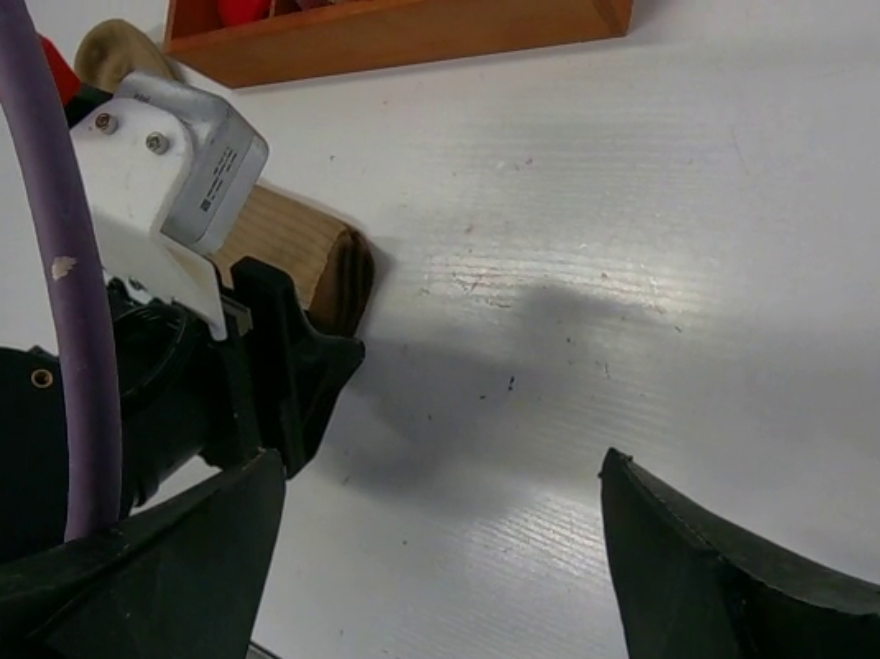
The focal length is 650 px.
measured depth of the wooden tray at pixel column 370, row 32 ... 12.3 inches
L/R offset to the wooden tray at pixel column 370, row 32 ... left by 1.6 inches
